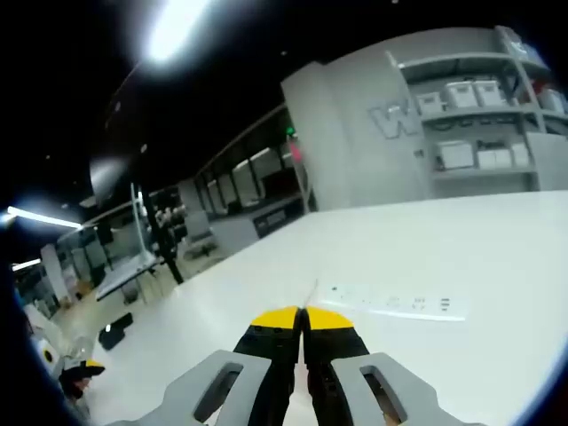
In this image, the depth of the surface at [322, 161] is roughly 252 centimetres.
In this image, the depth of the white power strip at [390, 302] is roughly 25 centimetres.
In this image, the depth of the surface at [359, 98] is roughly 209 centimetres.
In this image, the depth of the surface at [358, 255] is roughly 44 centimetres.
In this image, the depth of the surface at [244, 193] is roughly 446 centimetres.
